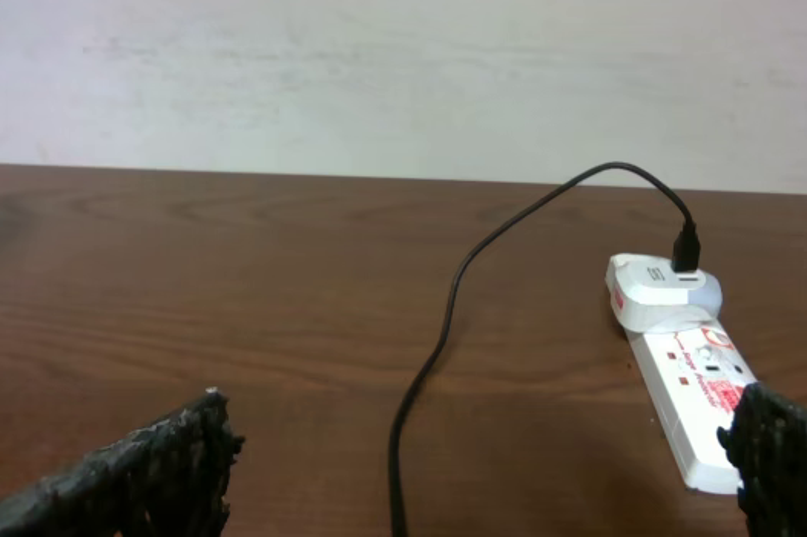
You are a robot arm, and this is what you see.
the power strip at 695,370 lateral side relative to the gripper	right
the power strip at 695,370 depth along approach from the fingertips (mm)	176
